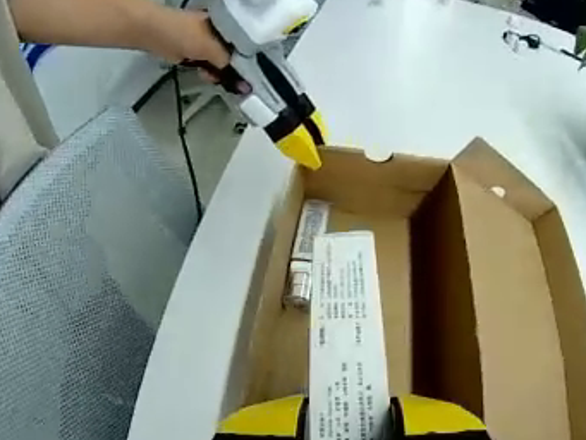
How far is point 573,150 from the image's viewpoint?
1.658 ft

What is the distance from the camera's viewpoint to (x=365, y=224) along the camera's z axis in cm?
39.6

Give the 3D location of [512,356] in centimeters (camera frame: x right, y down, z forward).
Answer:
(16.3, 10.3, 22.2)

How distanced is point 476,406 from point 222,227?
314 mm

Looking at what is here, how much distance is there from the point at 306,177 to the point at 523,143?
1.308 ft

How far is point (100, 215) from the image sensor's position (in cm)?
32.0

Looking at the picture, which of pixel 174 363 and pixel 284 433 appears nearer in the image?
pixel 284 433

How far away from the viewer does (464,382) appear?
213 millimetres

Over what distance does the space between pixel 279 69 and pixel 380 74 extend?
39.4 cm

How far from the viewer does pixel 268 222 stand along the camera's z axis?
16.10 inches

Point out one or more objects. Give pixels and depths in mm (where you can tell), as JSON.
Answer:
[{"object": "long white printed pack", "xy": [349, 349], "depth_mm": 117}, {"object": "box", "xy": [504, 298], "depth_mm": 257}, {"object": "grey mesh chair", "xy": [57, 349]}]

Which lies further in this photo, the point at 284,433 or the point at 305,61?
the point at 305,61

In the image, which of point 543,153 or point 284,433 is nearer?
point 284,433

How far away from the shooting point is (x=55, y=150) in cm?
27.6

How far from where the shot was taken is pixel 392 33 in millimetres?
836

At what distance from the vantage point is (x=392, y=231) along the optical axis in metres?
0.390

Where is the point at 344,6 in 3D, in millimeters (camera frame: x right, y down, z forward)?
(141, -701, 1029)

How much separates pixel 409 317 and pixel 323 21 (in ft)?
2.831
